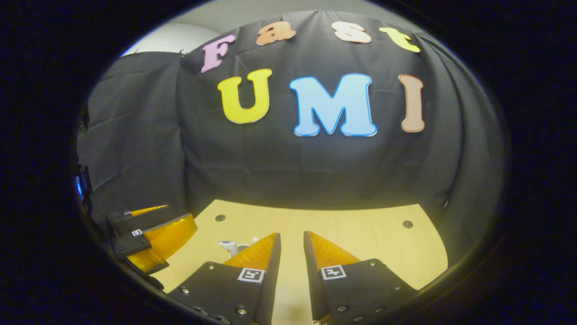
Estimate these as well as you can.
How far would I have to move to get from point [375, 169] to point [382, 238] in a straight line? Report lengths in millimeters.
My estimate is 344 mm.
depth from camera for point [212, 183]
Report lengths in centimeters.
Estimated at 85.7 cm.
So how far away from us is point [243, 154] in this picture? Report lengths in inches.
Maybe 28.4 in.
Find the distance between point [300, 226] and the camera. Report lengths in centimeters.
55.1 cm.
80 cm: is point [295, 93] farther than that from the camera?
nope
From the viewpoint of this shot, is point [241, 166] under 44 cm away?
nope
